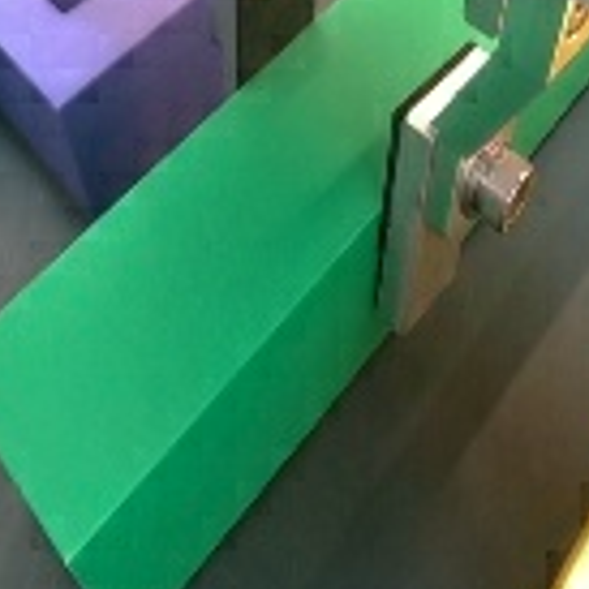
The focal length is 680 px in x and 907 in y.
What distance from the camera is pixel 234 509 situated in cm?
13.1

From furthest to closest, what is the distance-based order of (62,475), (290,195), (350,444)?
1. (350,444)
2. (290,195)
3. (62,475)

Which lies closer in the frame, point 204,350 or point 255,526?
point 204,350

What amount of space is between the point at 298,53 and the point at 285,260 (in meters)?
0.040

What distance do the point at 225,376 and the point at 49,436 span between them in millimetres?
28

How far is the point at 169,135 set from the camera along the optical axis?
18.6 cm

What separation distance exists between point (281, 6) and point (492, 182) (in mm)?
55

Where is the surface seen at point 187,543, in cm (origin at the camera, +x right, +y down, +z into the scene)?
(-2.0, 3.4, 12.1)

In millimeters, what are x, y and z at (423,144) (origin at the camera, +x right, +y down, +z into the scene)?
(20, -18, 107)

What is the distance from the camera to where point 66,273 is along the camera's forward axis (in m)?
0.116

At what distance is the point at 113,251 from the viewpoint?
0.117m

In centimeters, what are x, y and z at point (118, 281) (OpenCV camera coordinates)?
(-3.0, -0.2, 11.4)

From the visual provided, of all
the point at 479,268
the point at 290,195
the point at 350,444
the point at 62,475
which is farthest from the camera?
the point at 479,268

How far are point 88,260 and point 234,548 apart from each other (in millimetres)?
53

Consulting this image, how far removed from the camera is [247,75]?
0.472 ft

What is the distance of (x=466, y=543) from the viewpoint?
134 millimetres

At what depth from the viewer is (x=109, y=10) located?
0.560 feet

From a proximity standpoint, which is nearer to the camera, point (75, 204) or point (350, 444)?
point (350, 444)

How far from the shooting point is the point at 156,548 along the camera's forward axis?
11.2 cm

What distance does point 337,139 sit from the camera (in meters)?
0.129

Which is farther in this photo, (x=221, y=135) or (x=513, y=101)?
(x=221, y=135)

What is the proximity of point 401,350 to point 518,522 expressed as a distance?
1.52 inches
